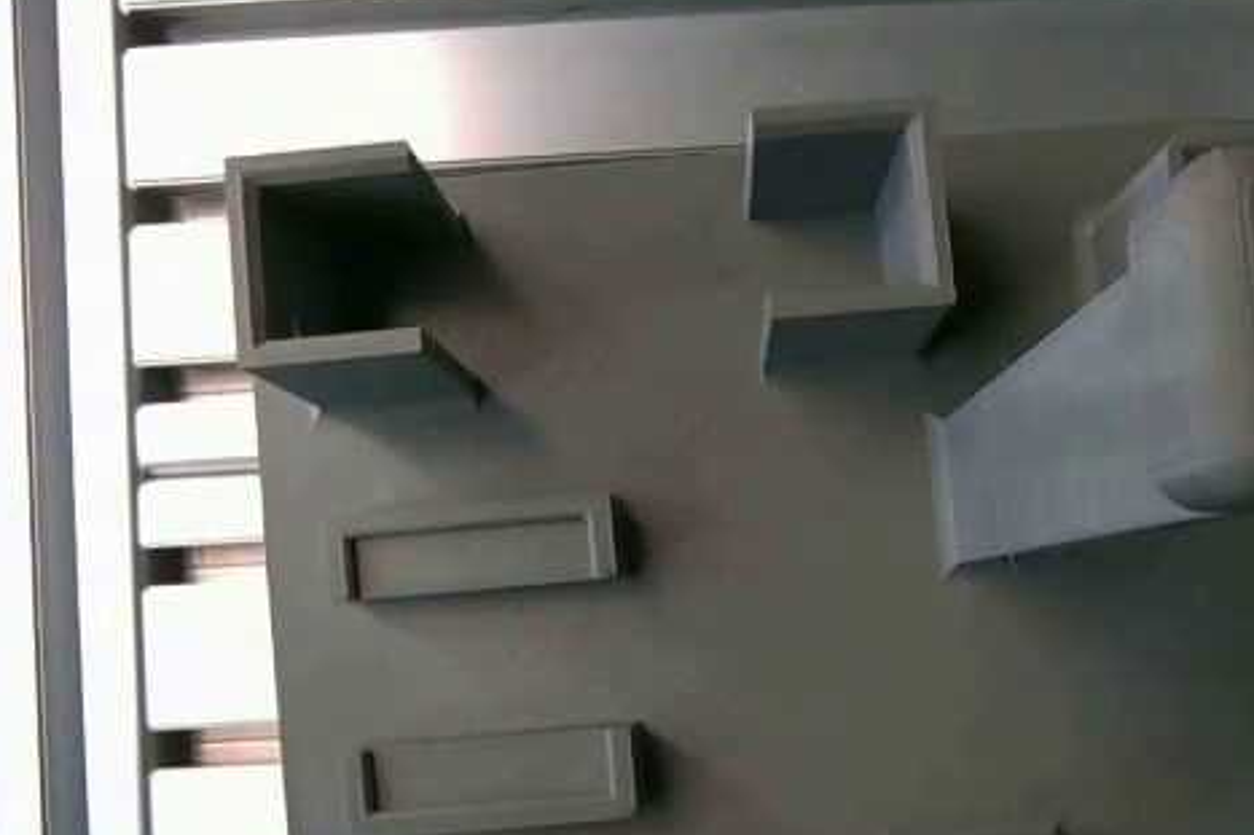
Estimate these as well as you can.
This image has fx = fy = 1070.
the slotted gray block at (546, 777) measured length (cm) = 5.6
estimated width of the slotted gray block at (546, 777) (cm) = 1.8
the gray fixture plate at (833, 696) range from camera (cm) = 22.1
